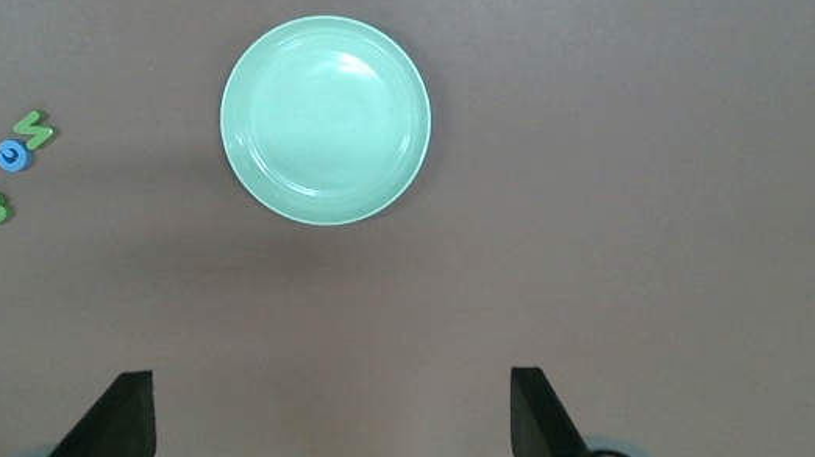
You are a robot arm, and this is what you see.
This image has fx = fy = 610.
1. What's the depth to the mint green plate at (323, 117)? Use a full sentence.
The distance from the camera to the mint green plate at (323, 117) comes out to 0.591 meters.
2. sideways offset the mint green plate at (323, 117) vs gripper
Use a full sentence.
Lining my fingers up with the mint green plate at (323, 117) takes a sideways move of 0.032 meters left.
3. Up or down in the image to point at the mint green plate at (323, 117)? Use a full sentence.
Judging by the wrist camera, the tool tip reaches alignment with the mint green plate at (323, 117) by moving up.
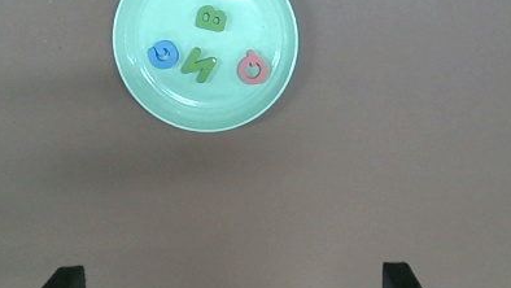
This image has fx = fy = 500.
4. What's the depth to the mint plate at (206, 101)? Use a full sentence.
The distance from the camera to the mint plate at (206, 101) comes out to 0.569 meters.
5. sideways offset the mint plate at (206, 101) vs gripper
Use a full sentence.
Lining my fingers up with the mint plate at (206, 101) takes a sideways move of 0.054 meters left.
